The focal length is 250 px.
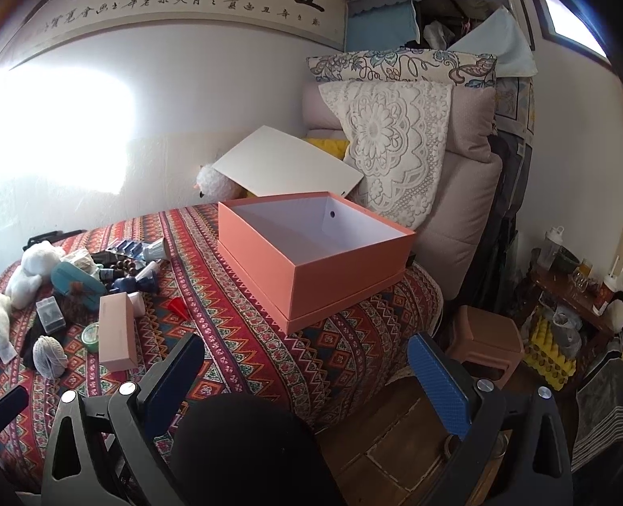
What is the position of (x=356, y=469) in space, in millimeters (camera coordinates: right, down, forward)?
(128, 584, 467)

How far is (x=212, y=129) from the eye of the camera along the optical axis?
2.878 ft

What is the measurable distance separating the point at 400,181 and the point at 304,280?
54.2 centimetres

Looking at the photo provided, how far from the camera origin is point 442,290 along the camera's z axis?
72.3 centimetres

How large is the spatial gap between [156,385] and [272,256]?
0.31m

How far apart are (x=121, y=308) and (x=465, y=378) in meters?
0.41

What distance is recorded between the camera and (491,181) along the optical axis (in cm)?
57.1

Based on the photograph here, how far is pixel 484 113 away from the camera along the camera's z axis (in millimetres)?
491

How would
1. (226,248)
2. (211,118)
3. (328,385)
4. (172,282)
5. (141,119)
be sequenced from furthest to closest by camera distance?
(211,118) → (141,119) → (226,248) → (172,282) → (328,385)

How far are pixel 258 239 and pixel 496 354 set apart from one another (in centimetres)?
80.3

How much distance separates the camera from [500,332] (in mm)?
638

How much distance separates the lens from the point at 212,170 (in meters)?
0.89

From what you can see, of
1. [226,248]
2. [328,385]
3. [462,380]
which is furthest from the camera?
[226,248]

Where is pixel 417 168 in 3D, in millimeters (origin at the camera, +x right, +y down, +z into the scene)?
(320, -258, 666)

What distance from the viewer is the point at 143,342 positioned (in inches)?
12.00

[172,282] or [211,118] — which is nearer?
[172,282]

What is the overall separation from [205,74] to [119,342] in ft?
3.30

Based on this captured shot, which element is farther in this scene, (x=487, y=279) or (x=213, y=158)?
(x=213, y=158)

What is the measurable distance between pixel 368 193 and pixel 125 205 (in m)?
0.95

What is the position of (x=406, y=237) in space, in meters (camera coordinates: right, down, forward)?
(0.205, -0.035, 0.506)

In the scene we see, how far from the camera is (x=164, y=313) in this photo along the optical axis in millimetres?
374

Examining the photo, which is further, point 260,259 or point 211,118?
point 211,118

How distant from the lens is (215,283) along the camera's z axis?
1.547 feet
